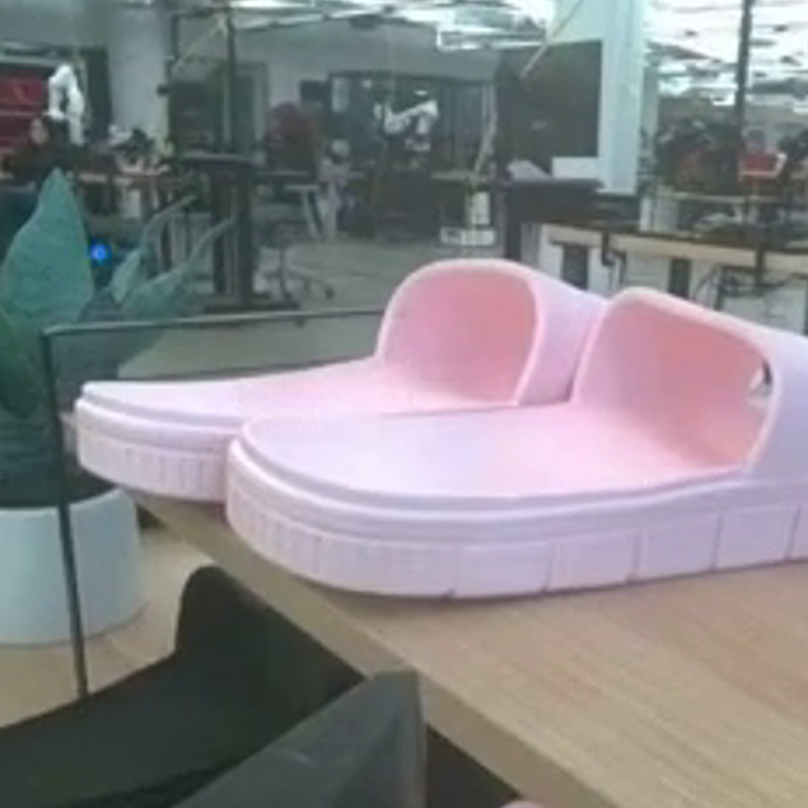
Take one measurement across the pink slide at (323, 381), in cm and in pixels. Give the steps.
Physical span ≈ 16.9 cm
Opposite edges: (77, 453), (602, 301)
Span in pixels = √((602 - 77)² + (453 - 301)²) = 547 px
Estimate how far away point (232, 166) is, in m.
4.099
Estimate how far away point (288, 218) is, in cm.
417.7
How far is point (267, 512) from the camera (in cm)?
27.1
